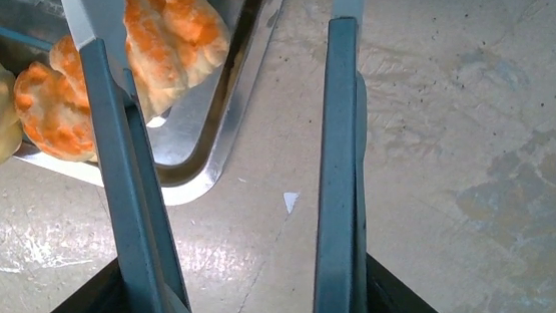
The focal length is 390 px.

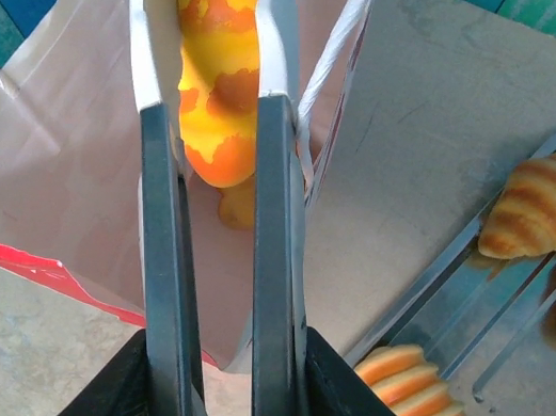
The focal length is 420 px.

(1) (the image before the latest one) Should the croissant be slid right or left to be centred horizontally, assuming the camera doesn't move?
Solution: right
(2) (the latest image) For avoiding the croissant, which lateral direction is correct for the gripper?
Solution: left
